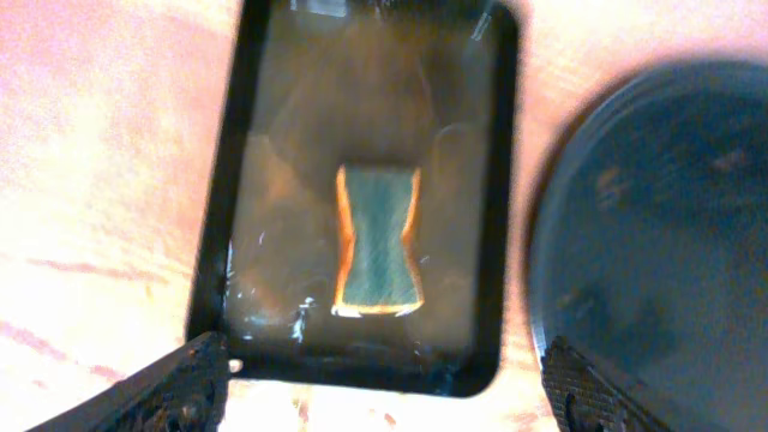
Centering the tool tip on the small rectangular black tray at <492, 193> calls for a sideways translation of 7.6 cm to the right.
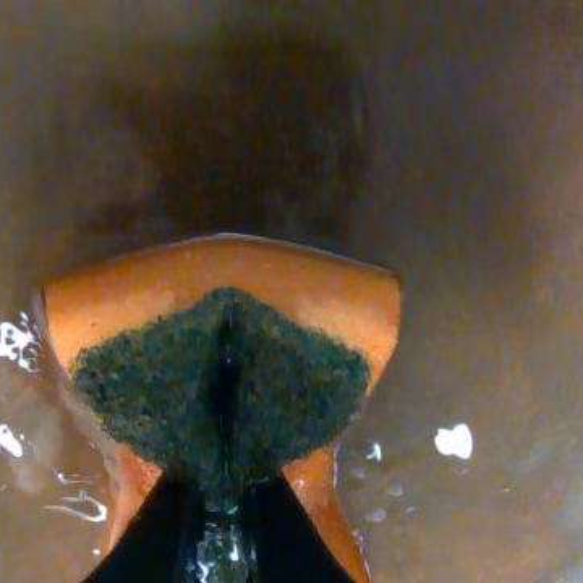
Centering the tool tip on the sponge at <222, 381> calls for a sideways translation of 0.1 cm to the right.
